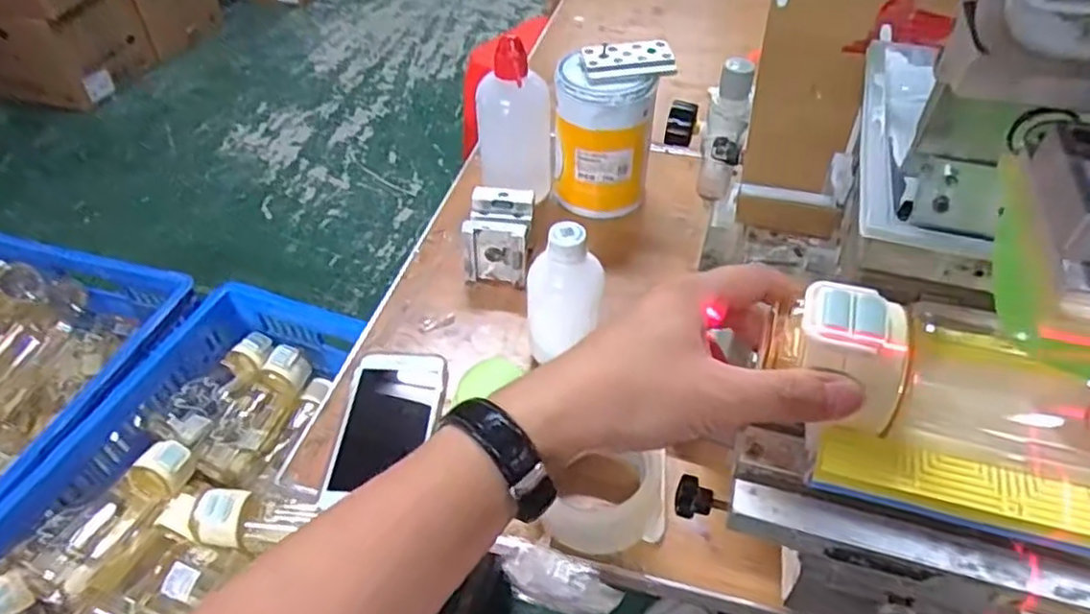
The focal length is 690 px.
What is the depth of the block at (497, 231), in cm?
71.2
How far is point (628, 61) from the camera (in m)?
0.701
